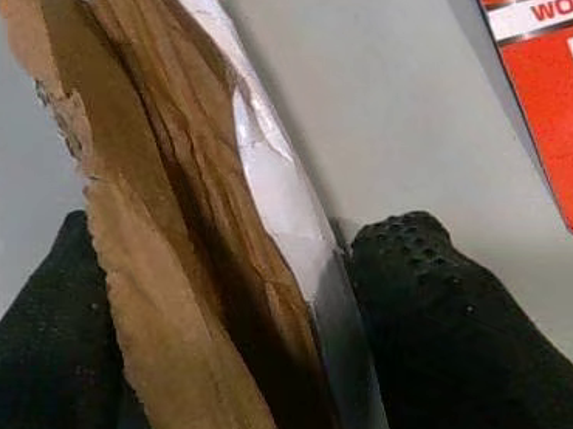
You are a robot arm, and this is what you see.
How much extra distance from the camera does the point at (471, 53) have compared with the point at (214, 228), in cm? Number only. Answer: 3.0
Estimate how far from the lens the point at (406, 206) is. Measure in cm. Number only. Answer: 11.5
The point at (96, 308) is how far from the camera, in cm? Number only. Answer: 7.0
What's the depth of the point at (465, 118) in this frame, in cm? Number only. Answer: 12.3
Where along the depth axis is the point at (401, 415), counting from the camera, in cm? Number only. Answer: 8.3
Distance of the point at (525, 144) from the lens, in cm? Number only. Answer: 12.4
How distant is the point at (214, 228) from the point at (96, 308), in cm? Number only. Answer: 3.1
